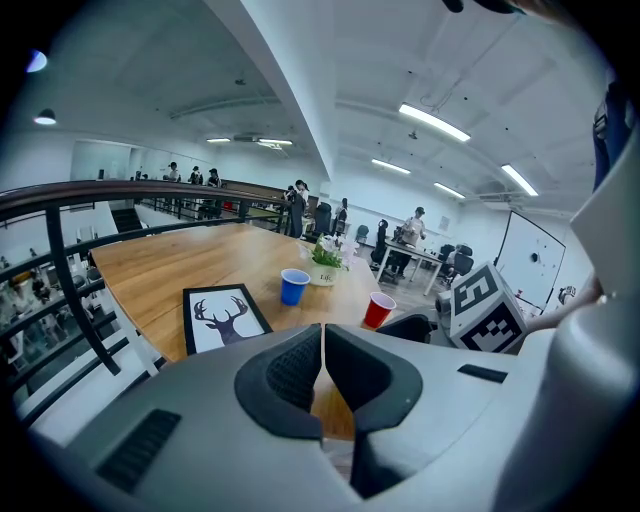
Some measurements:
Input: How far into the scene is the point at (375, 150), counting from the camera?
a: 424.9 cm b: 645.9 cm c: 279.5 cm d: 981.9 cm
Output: a
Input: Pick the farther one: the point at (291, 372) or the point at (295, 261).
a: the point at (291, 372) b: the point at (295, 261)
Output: b
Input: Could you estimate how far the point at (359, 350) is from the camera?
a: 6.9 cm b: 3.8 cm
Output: a
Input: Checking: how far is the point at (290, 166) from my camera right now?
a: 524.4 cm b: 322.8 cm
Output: a
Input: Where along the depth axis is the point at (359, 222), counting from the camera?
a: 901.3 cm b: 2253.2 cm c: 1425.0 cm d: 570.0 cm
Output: d
